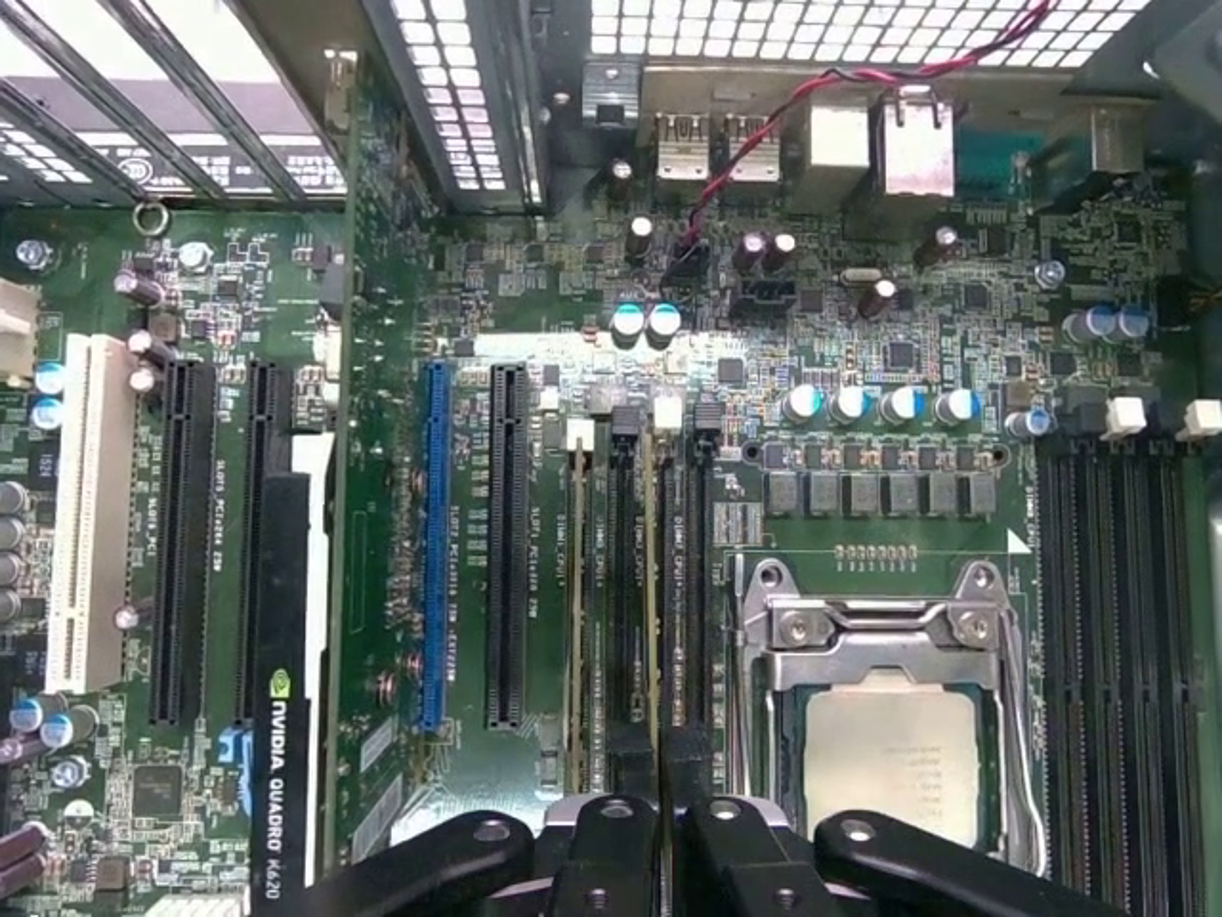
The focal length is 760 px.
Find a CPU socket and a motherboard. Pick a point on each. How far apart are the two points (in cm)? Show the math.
CPU socket: at (896, 717), depth ~ 18.7 cm
Motherboard: at (860, 325), depth ~ 20.2 cm
Gap in the image plane ~ 10.0 cm
Depth gap = 20.2 - 18.7 = 1.5 cm
Total distance = sqrt(gap in the image plane**2 + depth gap**2) = sqrt(10.0**2 + 1.5**2) = 10.1 cm
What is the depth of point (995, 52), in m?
0.16
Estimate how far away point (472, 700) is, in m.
0.19
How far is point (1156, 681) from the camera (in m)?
0.19
